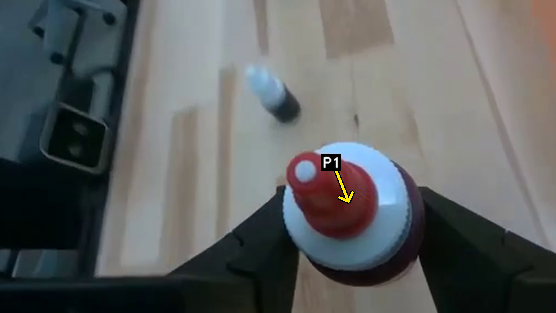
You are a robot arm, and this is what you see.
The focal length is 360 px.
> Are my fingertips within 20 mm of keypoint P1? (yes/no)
no
